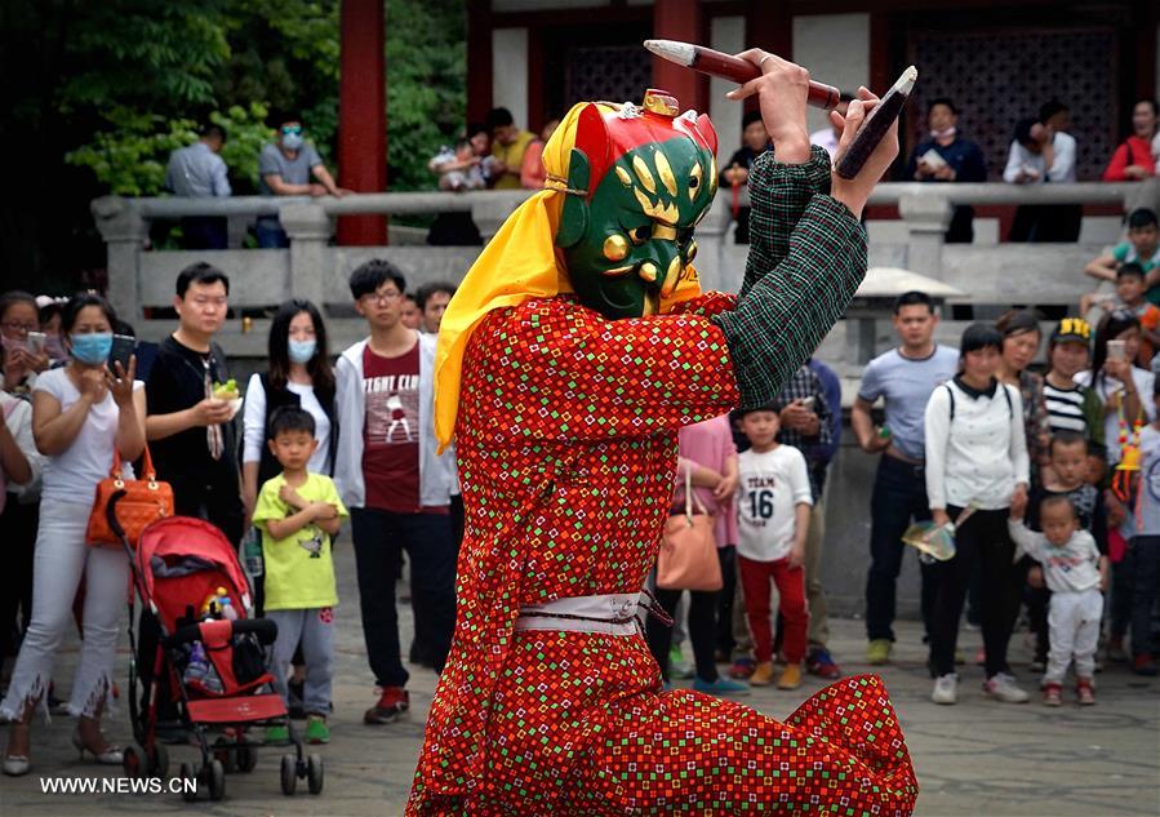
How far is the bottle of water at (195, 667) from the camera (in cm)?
711.7
